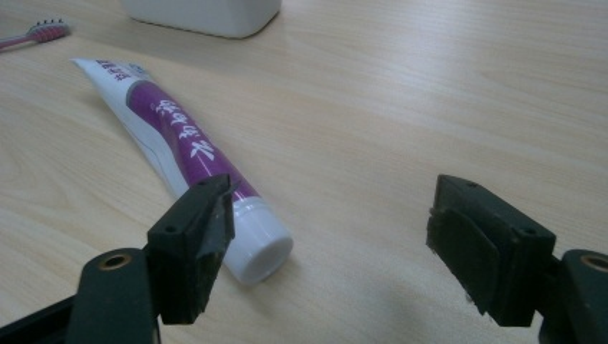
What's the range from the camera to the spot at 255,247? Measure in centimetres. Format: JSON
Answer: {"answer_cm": 11.5}
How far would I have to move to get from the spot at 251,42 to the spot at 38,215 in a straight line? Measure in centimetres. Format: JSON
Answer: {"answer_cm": 18.3}
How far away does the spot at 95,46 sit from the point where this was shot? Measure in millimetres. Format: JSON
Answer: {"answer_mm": 262}
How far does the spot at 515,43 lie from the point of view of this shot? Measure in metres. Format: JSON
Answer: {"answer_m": 0.225}
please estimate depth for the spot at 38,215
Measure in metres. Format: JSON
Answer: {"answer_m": 0.165}
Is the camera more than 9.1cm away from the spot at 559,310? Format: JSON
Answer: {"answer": false}
